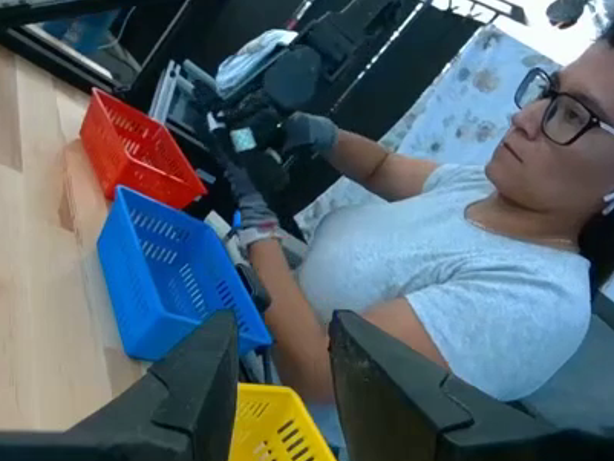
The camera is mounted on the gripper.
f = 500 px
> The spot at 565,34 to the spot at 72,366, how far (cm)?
261.8 cm
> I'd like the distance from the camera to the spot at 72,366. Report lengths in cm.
29.9 cm
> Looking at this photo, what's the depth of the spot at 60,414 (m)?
0.266 m
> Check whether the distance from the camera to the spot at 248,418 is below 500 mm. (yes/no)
yes
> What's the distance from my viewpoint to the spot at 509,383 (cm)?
45.4 cm
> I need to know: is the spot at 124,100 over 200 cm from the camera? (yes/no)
no
